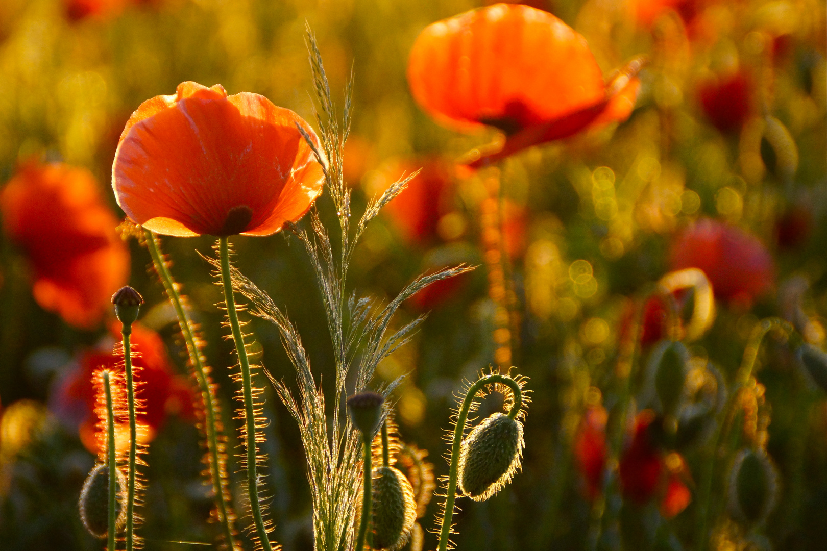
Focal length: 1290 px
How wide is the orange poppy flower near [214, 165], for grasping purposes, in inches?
2.0 in.
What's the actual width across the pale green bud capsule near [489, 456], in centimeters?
1.5 cm.
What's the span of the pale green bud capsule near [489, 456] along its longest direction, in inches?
0.9 in.
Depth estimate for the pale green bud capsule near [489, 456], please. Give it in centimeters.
32.5 cm.
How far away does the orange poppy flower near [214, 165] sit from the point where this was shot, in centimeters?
32.0 cm.
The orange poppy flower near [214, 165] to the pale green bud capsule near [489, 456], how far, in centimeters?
10.0 cm.
